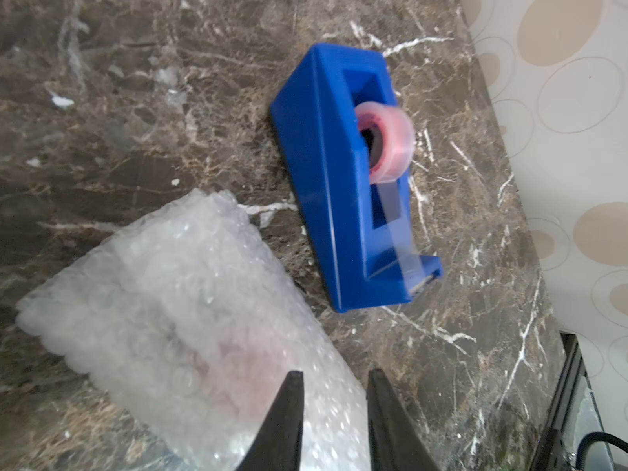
[request] Up or down, going by the wrist camera, to point the end effector at the pink-cored tape roll located at <382, 120>? Reply in plain English.
[reply] Move the hand up.
[request] The gripper needs to line up with the pink-cored tape roll located at <382, 120>; what side-to-side move does that take? Measure in cm. Reply in plain English.
[reply] Around 2.7 cm to the right.
